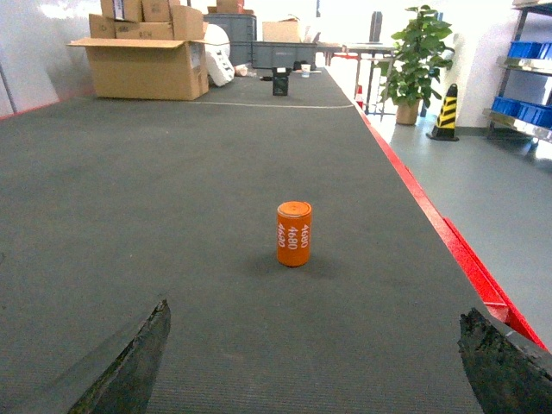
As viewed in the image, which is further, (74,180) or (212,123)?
(212,123)

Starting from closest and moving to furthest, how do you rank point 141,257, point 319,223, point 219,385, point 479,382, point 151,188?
point 479,382 → point 219,385 → point 141,257 → point 319,223 → point 151,188

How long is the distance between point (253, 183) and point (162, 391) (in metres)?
0.477

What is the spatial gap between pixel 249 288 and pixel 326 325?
0.344 feet

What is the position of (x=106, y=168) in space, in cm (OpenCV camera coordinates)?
(-39.9, -10.5, 78.3)

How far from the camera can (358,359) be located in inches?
13.22

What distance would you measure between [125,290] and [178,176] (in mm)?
378

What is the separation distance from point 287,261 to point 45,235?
37.4 cm

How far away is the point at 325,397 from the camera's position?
0.989 feet

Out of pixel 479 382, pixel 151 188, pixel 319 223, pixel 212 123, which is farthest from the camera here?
pixel 212 123

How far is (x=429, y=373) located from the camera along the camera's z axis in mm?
323

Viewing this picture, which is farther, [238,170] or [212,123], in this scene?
[212,123]

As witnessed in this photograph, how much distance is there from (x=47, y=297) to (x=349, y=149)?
30.22 inches

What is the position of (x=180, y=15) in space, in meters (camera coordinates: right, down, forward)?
(-0.413, -0.814, 1.404)

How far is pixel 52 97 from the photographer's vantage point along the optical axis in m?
1.464

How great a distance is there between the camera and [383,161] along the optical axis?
86.7 centimetres

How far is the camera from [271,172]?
785 mm

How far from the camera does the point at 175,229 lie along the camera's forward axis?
0.545 m

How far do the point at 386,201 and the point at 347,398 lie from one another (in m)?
0.428

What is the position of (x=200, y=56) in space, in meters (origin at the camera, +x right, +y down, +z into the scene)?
(-0.380, -0.741, 1.608)

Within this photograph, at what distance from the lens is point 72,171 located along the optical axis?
2.518 ft

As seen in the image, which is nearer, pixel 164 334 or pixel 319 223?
pixel 164 334

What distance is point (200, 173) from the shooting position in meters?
0.769
